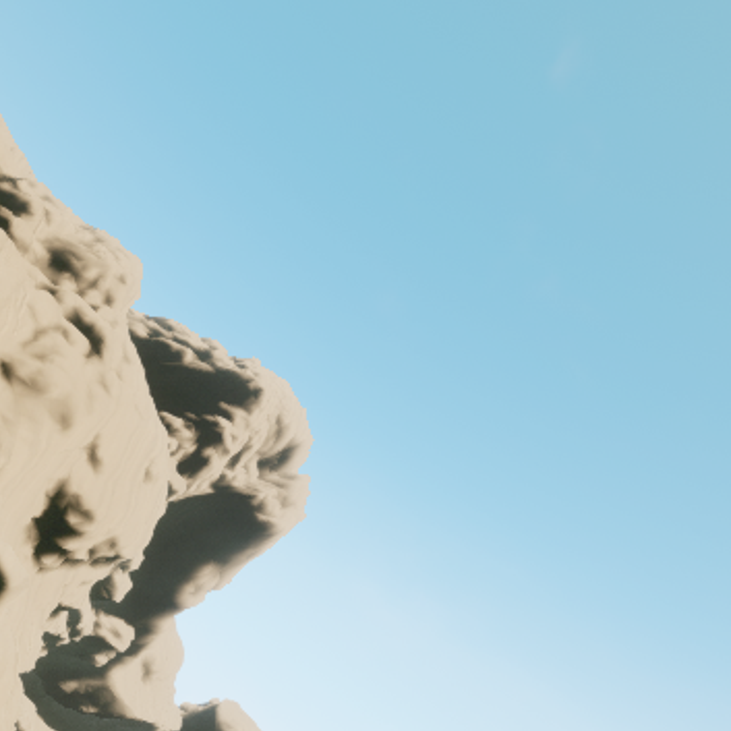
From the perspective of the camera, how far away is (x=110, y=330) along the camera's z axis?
39.6 meters

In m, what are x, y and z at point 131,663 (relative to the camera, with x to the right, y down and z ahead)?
(-25.75, 32.72, 68.58)

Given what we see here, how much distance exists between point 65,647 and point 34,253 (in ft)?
132

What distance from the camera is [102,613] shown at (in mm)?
59667

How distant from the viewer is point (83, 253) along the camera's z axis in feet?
147

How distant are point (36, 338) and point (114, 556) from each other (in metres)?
13.1

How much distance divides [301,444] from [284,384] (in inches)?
269

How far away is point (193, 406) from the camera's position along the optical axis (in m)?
56.7

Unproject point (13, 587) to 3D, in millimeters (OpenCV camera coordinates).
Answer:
(-11691, 7376, 20724)

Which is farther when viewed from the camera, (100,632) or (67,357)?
(100,632)

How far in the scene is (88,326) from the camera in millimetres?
38758

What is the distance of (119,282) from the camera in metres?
46.0

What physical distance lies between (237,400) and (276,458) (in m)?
12.9

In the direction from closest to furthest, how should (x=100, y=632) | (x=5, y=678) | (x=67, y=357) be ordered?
(x=5, y=678), (x=67, y=357), (x=100, y=632)

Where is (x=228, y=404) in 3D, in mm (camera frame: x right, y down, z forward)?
(-12612, 3814, 59112)

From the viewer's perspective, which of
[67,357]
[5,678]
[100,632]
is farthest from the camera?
[100,632]

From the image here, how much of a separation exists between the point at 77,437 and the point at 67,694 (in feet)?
149

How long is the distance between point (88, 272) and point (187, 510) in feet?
88.0

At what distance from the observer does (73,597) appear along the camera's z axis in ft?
115

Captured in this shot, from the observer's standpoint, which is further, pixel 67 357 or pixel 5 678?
pixel 67 357

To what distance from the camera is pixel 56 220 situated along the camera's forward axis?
45230mm

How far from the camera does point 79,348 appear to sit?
36085 millimetres
